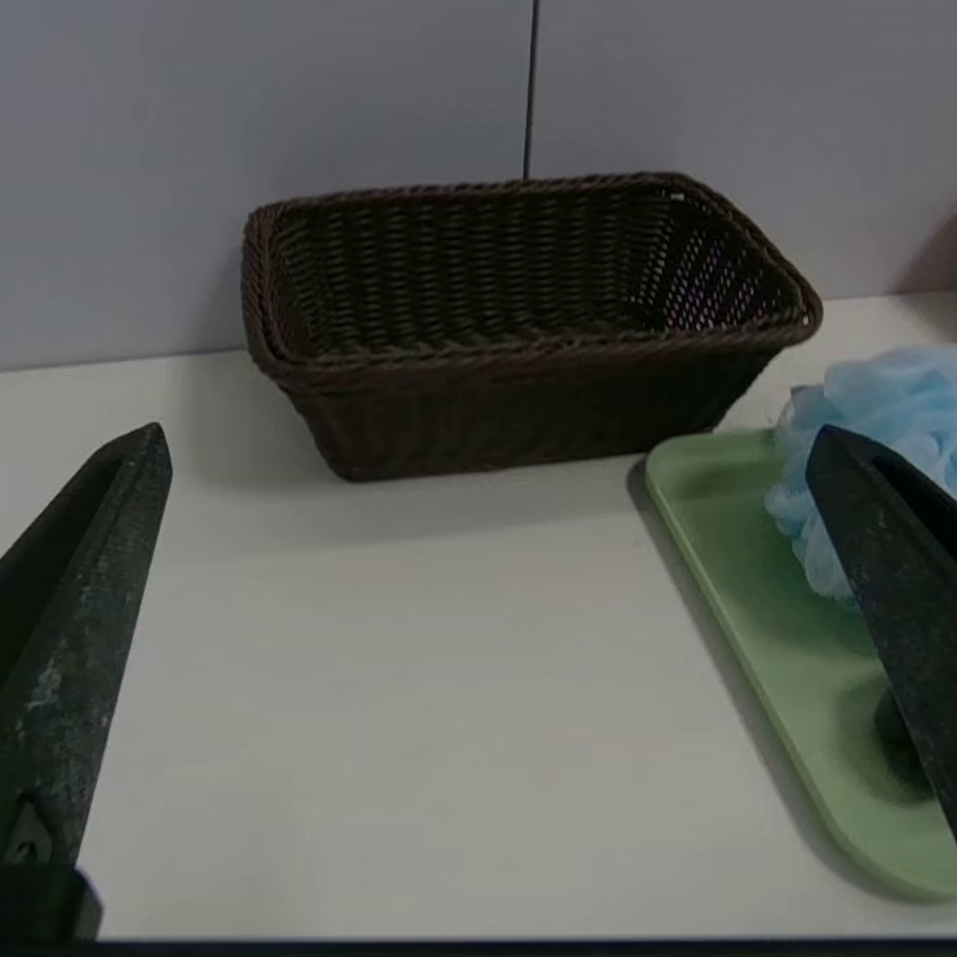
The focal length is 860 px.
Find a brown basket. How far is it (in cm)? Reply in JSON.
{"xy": [505, 323], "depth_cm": 59.9}
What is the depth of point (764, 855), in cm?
31.8
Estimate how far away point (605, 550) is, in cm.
44.2
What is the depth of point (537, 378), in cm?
42.1
